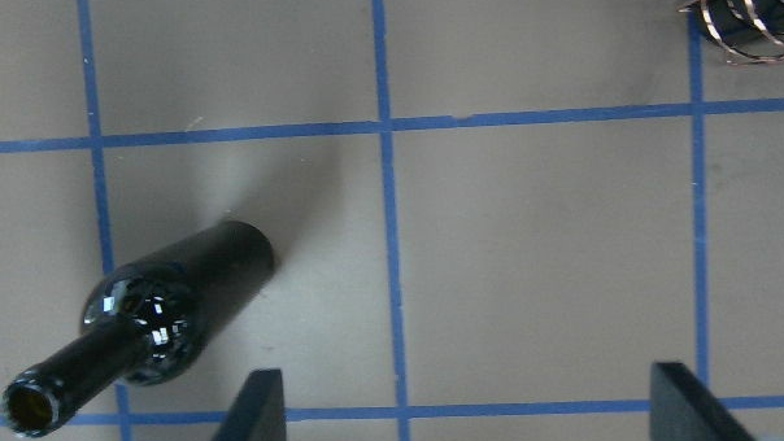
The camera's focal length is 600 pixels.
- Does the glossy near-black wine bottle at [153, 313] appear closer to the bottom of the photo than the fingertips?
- no
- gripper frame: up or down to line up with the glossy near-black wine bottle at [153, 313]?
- down
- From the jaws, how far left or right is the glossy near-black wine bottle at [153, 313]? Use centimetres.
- left: 15.7 centimetres
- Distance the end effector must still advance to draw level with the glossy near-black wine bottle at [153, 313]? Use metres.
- 0.165 metres
